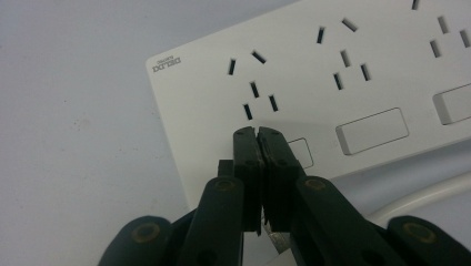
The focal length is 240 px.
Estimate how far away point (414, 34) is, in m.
0.107
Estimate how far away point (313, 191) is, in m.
0.066
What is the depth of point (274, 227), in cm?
7.7
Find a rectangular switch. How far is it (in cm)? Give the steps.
Location: (371, 130)
Endpoints: (340, 142), (403, 121)
Apparent size = sqrt((403 - 340)**2 + (142 - 121)**2) = 66 px
Real size ~ 2.9 cm
Depth = focal length * real size / apparent size = 240 * 2.9 / 66 = 10.5 cm
